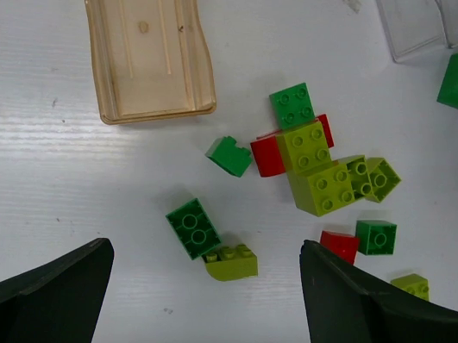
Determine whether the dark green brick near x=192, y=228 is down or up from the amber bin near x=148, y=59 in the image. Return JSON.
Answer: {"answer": "down"}
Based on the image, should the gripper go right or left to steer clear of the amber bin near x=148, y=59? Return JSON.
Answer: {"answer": "right"}
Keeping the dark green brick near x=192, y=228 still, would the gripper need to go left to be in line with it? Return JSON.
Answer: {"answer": true}
